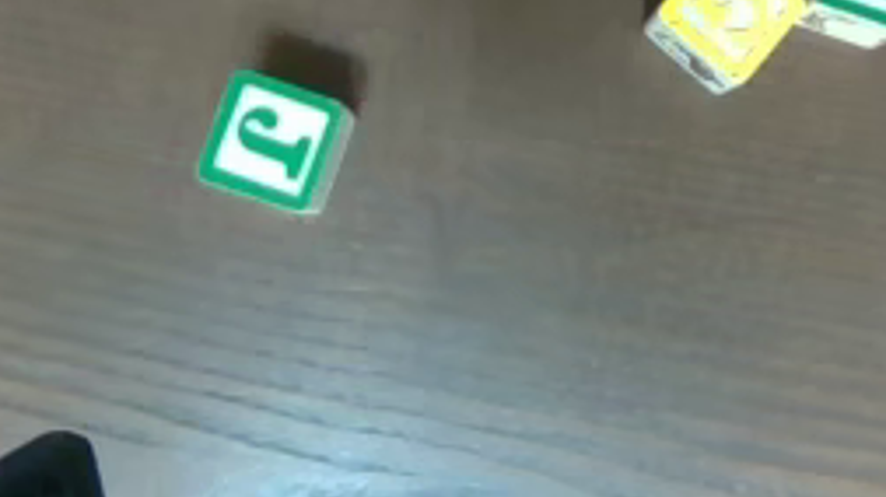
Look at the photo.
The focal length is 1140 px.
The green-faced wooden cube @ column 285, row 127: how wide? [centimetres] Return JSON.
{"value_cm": 3.2}

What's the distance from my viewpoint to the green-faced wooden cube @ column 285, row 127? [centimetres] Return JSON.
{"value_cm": 29.0}

